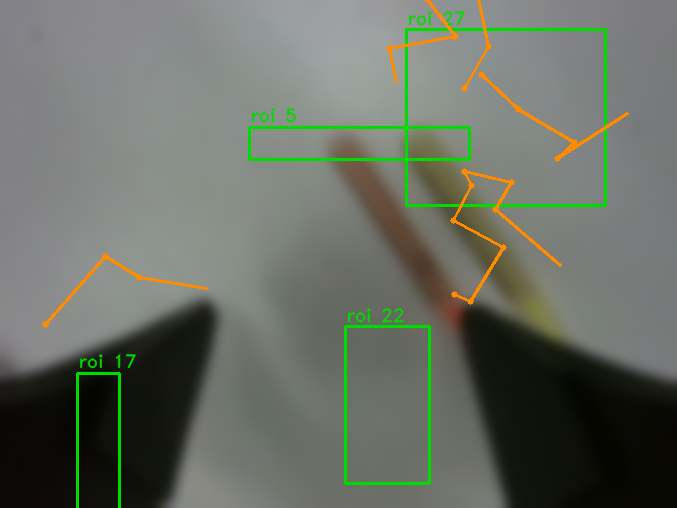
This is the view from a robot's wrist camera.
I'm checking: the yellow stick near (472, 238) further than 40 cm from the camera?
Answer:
Nope.
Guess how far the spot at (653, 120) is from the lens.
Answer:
About 15.9 cm.
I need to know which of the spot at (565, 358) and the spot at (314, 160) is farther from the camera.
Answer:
The spot at (314, 160).
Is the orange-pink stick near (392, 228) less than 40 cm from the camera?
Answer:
Yep.
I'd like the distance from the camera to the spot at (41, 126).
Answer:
About 17.1 cm.
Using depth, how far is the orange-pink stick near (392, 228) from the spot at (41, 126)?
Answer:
About 15.1 cm.
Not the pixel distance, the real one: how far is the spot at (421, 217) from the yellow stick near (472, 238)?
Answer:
About 2.2 cm.
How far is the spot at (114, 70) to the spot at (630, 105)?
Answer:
About 20.4 cm.
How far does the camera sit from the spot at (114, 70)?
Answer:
About 16.6 cm.
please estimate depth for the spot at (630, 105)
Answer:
About 15.9 cm.
